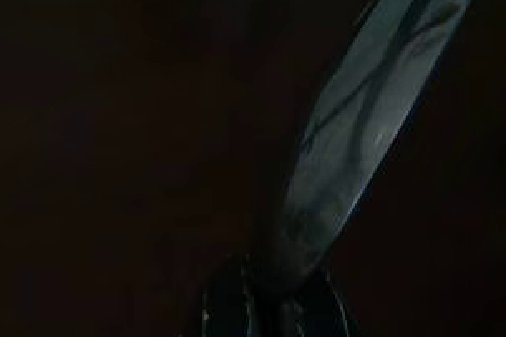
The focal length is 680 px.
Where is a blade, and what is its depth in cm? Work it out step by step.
Pixel: (384, 72)
Edge pixels: (345, 54), (419, 95)
Apparent size = √((419 - 345)² + (95 - 54)²) = 85 px
True size ≈ 1.0 cm
Depth = focal length · true size / apparent size = 680 · 1.0 / 85 = 8.0 cm
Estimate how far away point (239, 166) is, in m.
0.297
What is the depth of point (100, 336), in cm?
22.6
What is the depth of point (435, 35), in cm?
7.9
